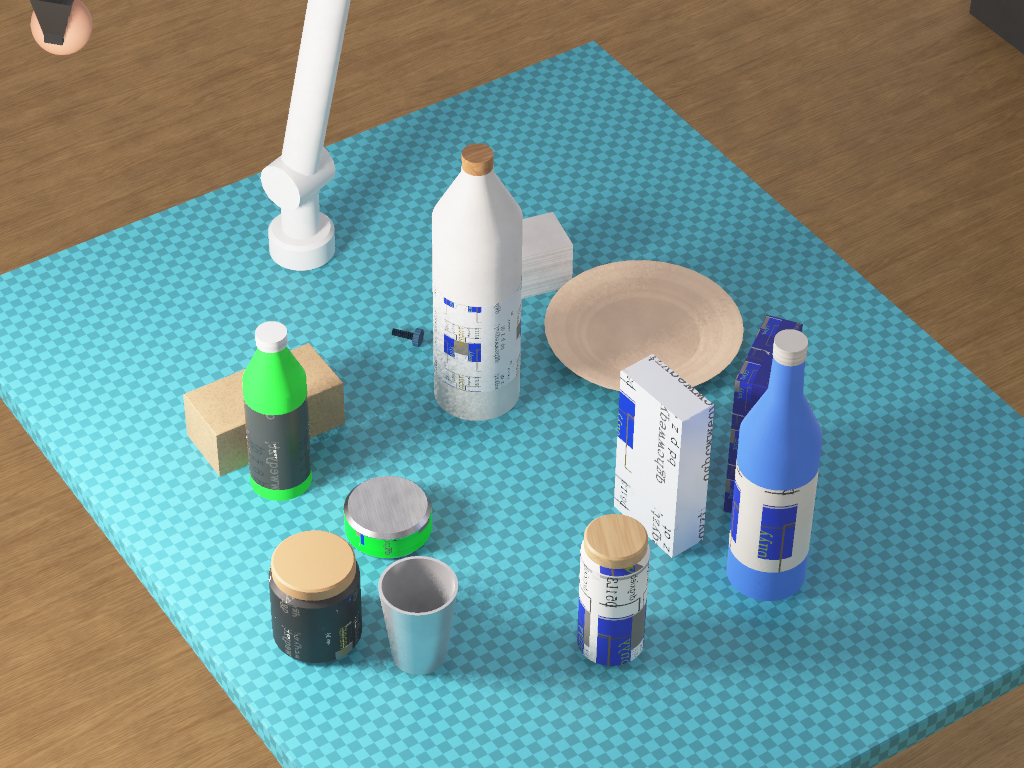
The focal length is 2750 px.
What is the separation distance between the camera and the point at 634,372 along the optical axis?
257.5cm

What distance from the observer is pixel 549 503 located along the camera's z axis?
2.71m

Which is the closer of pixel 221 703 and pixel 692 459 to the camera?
pixel 692 459

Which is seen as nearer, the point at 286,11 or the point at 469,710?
the point at 469,710

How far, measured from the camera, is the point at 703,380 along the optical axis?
2809 mm

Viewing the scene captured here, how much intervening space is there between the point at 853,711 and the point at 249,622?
56.9cm

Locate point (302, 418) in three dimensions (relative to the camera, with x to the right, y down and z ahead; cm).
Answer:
(-20.2, 3.3, 264.7)

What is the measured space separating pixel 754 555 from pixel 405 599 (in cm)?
32.9

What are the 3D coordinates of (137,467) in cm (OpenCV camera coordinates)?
(-37.2, 8.3, 273.5)

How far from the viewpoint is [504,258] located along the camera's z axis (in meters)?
2.65

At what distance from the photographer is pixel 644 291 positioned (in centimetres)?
292.4

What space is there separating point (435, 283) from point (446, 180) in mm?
390

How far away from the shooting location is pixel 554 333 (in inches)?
112.64

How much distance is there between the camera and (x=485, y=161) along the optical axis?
8.522ft

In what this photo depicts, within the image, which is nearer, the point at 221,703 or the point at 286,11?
the point at 221,703

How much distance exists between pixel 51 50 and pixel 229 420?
1.799 ft

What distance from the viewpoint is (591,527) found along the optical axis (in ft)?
8.13
